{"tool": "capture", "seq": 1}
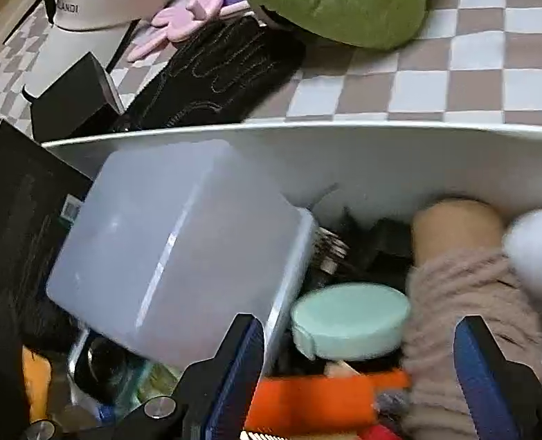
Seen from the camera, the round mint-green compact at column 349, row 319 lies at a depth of 16 centimetres.
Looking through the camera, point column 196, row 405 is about 8 centimetres away.
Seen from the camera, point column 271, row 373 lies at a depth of 17 centimetres.
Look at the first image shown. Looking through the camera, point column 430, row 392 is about 12 centimetres away.
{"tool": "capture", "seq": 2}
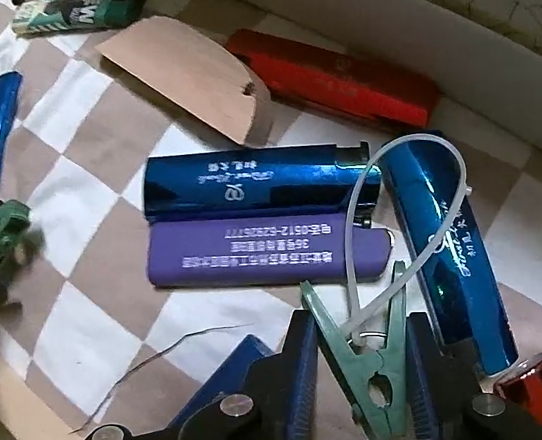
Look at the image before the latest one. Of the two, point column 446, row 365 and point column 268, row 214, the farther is point column 268, row 214.
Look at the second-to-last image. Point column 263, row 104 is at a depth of 33 centimetres.
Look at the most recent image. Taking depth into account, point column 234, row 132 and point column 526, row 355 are 12 centimetres apart.
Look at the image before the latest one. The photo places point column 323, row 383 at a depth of 14 centimetres.
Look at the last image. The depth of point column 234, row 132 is 14 centimetres.
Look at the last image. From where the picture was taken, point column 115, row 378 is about 14 centimetres away.
